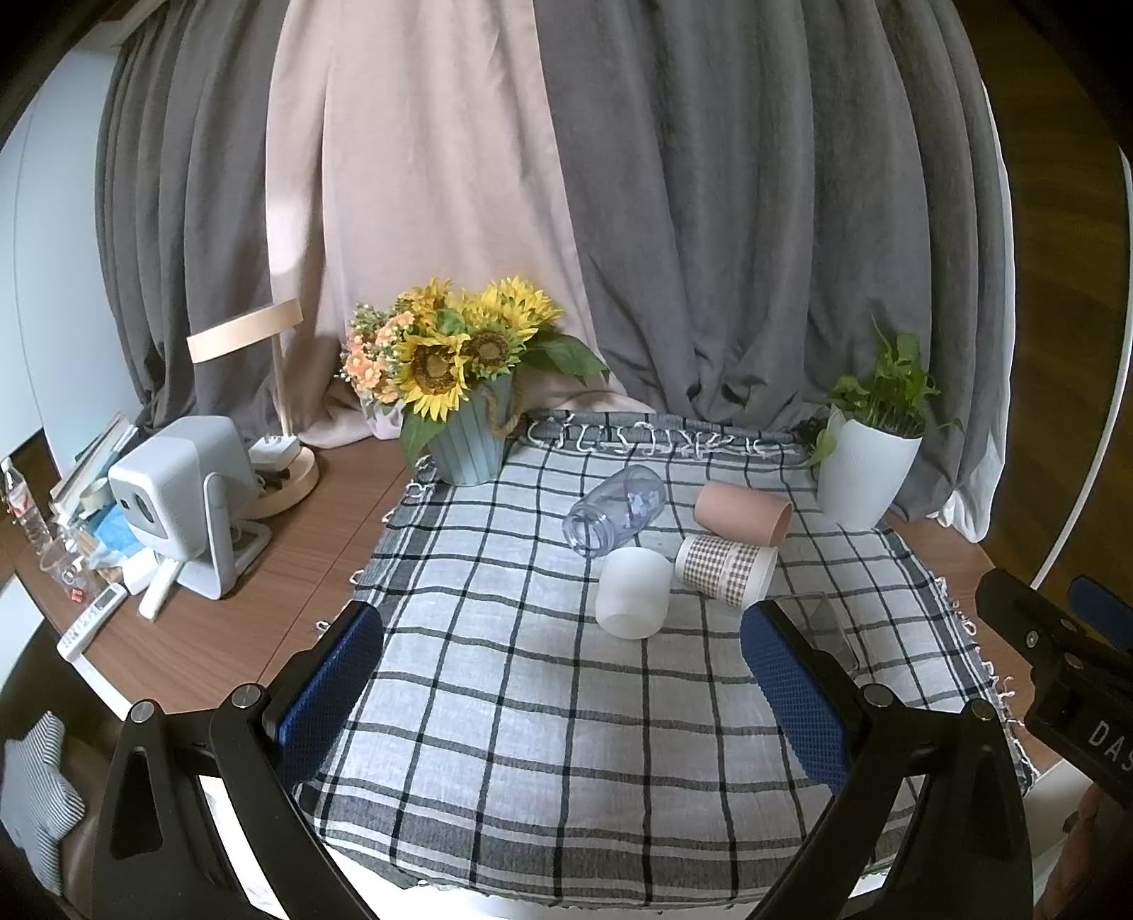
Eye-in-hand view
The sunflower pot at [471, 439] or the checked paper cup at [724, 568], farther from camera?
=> sunflower pot
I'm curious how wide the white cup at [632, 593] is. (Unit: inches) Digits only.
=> 2.5
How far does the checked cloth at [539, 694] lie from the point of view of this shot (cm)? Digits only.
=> 32.8
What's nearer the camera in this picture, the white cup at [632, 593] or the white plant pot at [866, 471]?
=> white cup
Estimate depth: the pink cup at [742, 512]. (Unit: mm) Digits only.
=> 451
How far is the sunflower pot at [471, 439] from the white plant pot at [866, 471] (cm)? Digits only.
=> 50.4
